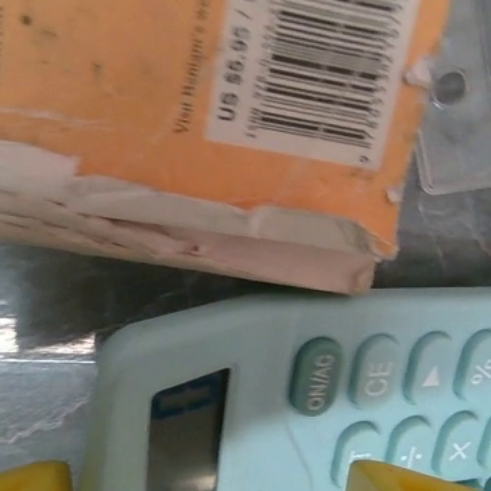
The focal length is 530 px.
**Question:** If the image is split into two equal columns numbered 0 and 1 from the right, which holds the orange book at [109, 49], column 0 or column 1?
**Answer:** column 1

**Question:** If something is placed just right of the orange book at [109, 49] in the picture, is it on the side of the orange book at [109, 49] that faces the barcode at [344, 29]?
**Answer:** yes

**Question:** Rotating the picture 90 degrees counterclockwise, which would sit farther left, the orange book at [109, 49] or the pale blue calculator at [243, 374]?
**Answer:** the orange book

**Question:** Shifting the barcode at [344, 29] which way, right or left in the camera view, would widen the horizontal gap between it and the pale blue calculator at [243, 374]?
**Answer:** right

